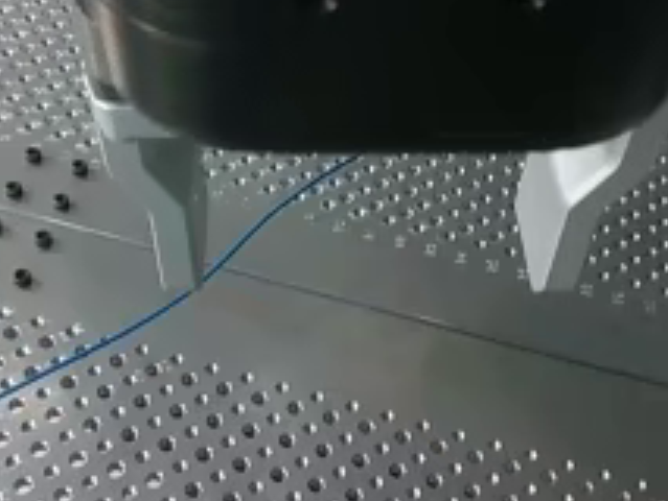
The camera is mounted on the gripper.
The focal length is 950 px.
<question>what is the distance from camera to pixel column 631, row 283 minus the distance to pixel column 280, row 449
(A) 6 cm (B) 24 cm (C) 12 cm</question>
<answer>(C)</answer>
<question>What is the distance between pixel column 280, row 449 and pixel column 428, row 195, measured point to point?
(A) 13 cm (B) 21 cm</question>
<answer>(B)</answer>
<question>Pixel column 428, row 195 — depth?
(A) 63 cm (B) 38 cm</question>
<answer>(A)</answer>
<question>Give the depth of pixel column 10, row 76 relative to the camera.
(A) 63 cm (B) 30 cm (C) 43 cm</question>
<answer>(A)</answer>
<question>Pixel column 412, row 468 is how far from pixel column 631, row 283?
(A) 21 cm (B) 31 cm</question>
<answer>(A)</answer>
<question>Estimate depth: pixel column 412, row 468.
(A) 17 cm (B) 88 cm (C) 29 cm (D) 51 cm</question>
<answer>(D)</answer>
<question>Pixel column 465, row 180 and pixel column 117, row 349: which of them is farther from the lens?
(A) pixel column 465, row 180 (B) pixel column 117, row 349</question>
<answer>(A)</answer>
